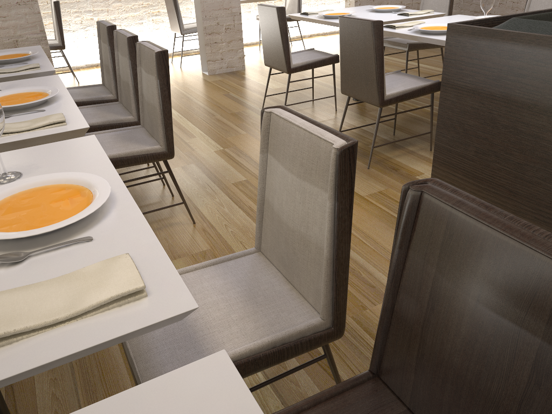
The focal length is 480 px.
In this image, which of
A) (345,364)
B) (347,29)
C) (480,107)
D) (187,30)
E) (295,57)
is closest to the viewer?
(345,364)

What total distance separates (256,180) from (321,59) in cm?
146

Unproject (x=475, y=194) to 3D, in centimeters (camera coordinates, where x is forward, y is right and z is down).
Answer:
(207, 87, 3)

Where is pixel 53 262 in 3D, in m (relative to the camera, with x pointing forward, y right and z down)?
(0.93, -0.43, 0.15)

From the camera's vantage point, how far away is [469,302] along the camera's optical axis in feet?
2.47

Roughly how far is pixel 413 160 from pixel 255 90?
225 centimetres

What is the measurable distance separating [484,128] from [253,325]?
4.35 feet

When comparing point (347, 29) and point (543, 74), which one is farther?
point (347, 29)

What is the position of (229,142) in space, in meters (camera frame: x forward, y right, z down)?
(3.61, -0.35, -0.34)

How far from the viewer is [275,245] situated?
4.48 ft

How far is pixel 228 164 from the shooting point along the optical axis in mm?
3237

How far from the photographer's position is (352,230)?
7.91 feet

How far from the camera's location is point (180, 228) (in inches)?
98.7

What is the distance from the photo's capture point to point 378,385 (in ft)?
3.28

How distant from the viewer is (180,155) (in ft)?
11.2

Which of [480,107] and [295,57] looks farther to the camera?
[295,57]

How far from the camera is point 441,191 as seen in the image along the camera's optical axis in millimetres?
806

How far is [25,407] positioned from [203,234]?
3.62 ft

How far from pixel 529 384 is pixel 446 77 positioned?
1599 millimetres

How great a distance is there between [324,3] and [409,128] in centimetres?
472

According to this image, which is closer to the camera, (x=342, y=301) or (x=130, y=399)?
(x=130, y=399)

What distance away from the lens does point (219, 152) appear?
345 cm

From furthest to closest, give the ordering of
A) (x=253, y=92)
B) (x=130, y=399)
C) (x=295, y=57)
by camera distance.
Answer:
(x=253, y=92) > (x=295, y=57) > (x=130, y=399)
